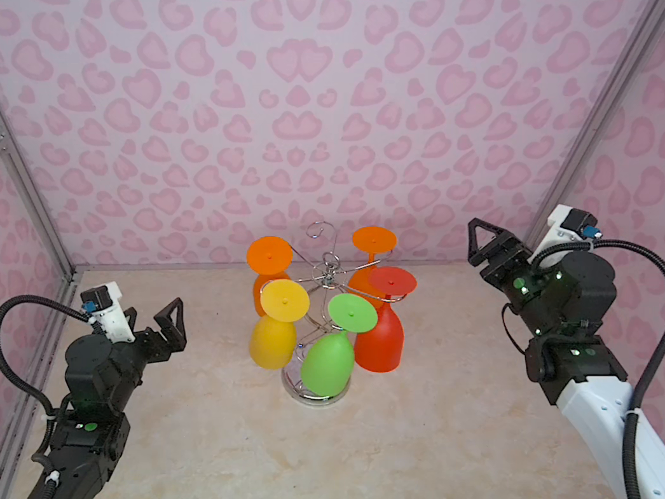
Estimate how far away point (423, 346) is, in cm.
107.7
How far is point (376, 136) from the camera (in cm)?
99.4
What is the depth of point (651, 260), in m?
0.606
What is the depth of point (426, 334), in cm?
109.5
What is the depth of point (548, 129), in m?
0.981
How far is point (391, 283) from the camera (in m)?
0.741
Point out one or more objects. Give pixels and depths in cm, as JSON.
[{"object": "red plastic wine glass", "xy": [383, 346], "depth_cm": 81.5}, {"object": "green plastic wine glass", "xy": [351, 315], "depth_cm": 70.1}, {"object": "yellow plastic wine glass", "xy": [274, 331], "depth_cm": 79.7}]
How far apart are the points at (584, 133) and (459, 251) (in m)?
0.373
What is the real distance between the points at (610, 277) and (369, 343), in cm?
36.5
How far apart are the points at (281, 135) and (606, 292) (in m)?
0.677
